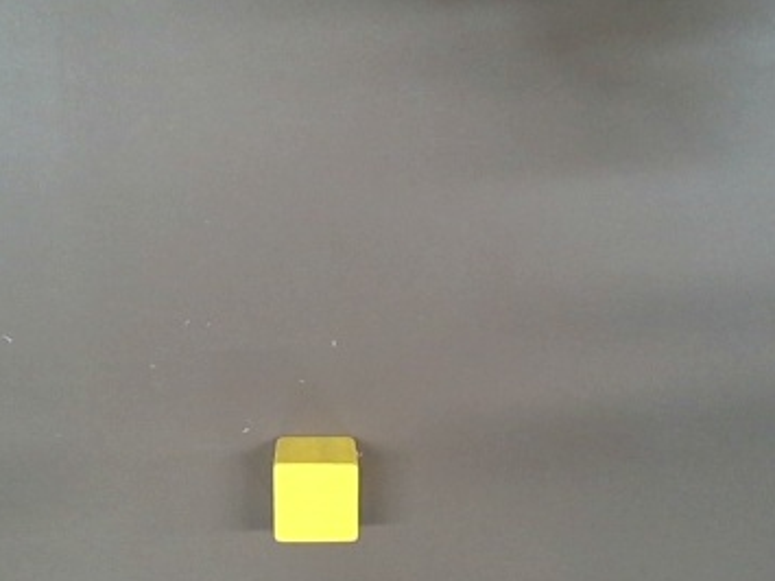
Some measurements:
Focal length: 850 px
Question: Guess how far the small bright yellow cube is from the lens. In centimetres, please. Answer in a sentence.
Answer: The distance between the lens and the small bright yellow cube is 49 centimetres.

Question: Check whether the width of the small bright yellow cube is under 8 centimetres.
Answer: Yes.

